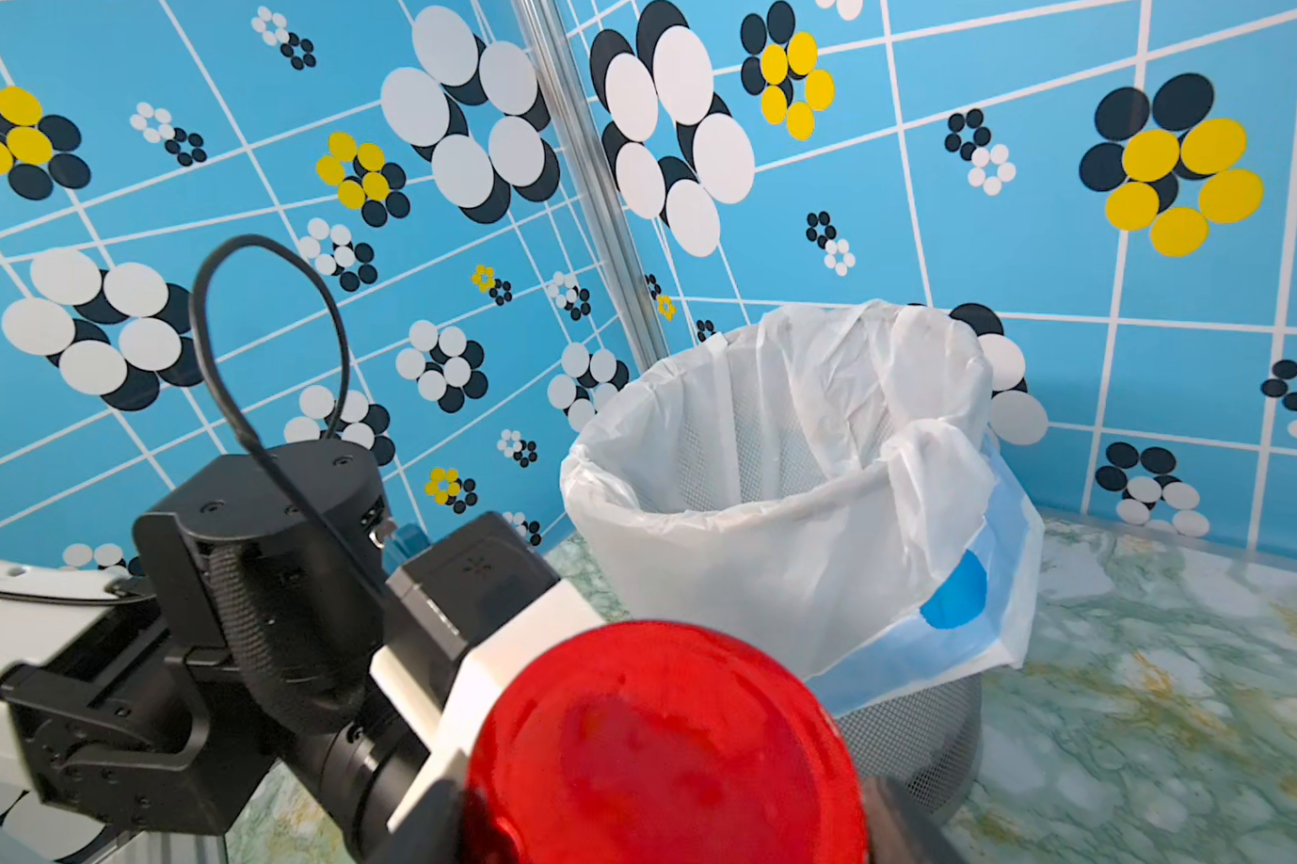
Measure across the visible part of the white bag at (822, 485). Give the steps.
True span ≈ 18.8 cm
Edges: (609, 578), (987, 414)
Apparent span = √((987 − 609)² + (578 − 414)²) = 412 px
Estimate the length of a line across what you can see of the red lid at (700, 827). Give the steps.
True span ≈ 5.4 cm
Edges: (465, 827), (865, 827)
Apparent span = 865 − 465 = 400 px
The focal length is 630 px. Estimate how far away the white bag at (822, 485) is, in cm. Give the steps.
Distance from the camera = focal length × true span / apparent span = 630 × 18.8 / 412 = 28.7 cm
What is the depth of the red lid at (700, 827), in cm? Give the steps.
Distance from the camera = focal length × true span / apparent span = 630 × 5.4 / 400 = 8.5 cm
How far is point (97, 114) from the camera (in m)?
0.561
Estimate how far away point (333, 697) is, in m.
0.211
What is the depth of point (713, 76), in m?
0.669
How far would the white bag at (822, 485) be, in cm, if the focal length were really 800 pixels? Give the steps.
Distance from the camera = focal length × true span / apparent span = 800 × 18.8 / 412 = 36.5 cm
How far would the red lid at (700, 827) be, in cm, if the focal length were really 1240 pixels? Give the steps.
Distance from the camera = focal length × true span / apparent span = 1240 × 5.4 / 400 = 16.7 cm
